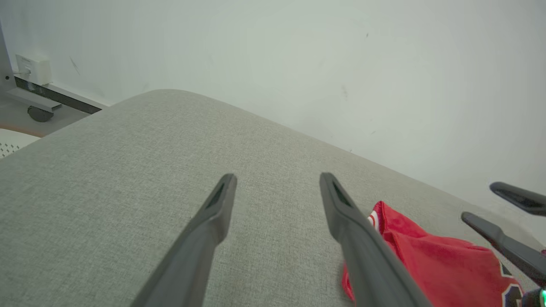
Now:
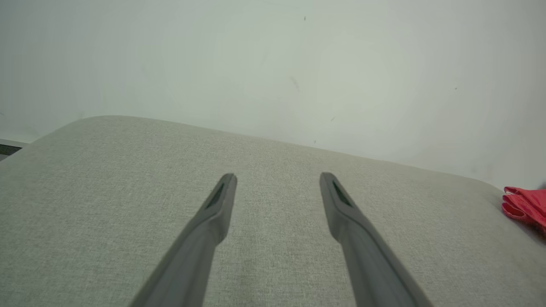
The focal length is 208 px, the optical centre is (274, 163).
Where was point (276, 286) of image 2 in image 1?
[332, 253]
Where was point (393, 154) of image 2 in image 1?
[425, 178]
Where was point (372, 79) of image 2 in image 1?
[420, 101]
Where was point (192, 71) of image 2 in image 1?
[254, 64]
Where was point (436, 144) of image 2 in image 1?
[471, 177]
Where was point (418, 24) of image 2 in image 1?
[477, 57]
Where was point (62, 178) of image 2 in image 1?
[161, 134]
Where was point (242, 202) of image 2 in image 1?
[302, 184]
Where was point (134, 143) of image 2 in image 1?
[211, 117]
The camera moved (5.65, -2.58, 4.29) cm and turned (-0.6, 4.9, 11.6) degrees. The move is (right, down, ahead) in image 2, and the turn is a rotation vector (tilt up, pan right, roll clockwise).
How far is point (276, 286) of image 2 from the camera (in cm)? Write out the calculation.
Same point in image 1: (332, 253)
Lens distortion: small
Without the rotation = (332, 253) rotated by (0.6, -4.9, -11.6) degrees = (329, 237)
Disparity in x = 329 - 276 = 53 px
Pixels from centre = 329 - 274 = 55 px
Depth = (focal length · move right - pixels from centre · move ahead) / disparity = (208 · 5.65 - 55 · 4.29) / 53 = (1175.2 - 235.95) / 53 = 939.25 / 53 = 17.7 cm
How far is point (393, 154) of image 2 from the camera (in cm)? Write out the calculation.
Same point in image 1: (425, 178)
Lens distortion: small
Without the rotation = (425, 178) rotated by (0.6, -4.9, -11.6) degrees = (399, 148)
Disparity in x = 399 - 393 = 6 px, too small to triangulate
Estimated depth ≈ 80.2 cm
